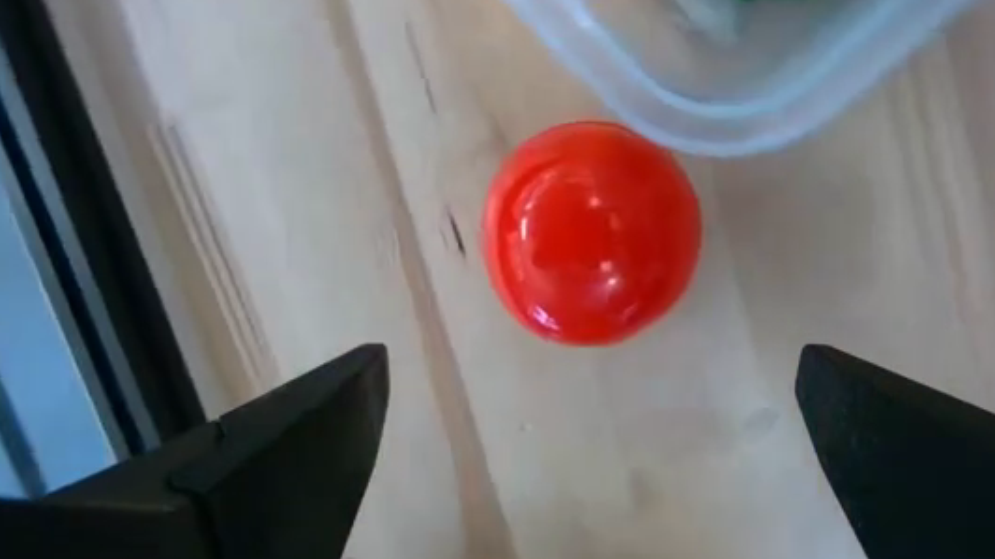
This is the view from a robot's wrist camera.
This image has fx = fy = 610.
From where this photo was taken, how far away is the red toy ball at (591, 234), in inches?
I'd say 5.3 inches.
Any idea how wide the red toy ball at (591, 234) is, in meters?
Close to 0.053 meters.
